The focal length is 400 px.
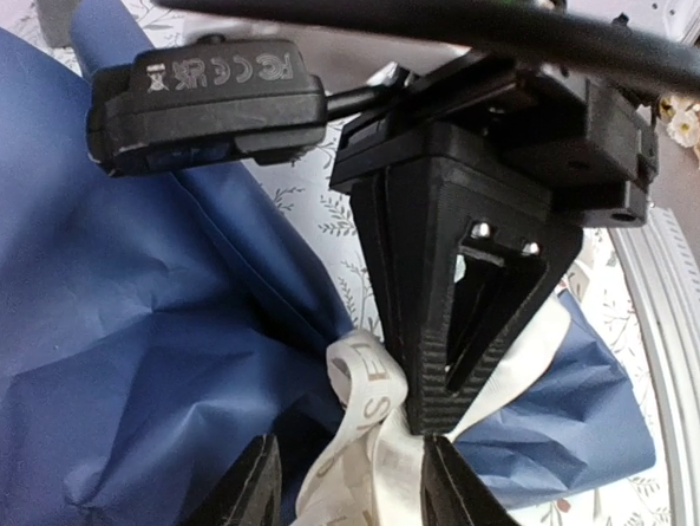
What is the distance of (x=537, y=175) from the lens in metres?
0.102

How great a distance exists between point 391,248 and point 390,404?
0.044 metres

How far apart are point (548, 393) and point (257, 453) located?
125 mm

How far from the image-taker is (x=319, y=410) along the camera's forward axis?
0.127m

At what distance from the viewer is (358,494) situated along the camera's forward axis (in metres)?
0.100

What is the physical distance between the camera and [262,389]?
12.1 centimetres

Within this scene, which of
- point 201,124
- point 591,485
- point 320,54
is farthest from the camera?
point 591,485

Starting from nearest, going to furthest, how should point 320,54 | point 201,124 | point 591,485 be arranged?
point 201,124, point 320,54, point 591,485

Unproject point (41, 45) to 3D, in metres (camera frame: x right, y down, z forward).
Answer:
(-0.338, -0.234, 0.305)

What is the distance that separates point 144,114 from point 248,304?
106 millimetres

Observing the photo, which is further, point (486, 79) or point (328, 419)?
point (328, 419)

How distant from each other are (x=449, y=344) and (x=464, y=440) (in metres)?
0.044

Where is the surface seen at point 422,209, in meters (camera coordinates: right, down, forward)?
(0.017, -0.013, 0.096)

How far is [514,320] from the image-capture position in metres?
0.115

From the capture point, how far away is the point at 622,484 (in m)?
0.185

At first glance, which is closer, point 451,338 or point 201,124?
point 201,124

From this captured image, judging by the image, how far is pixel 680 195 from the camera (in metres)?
0.395

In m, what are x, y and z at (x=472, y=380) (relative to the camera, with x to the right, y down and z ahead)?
(0.037, 0.036, 0.115)

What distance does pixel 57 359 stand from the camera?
12.2 centimetres

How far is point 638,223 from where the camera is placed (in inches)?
3.82

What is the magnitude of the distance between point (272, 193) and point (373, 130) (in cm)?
14.1

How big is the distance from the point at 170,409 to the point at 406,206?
93mm
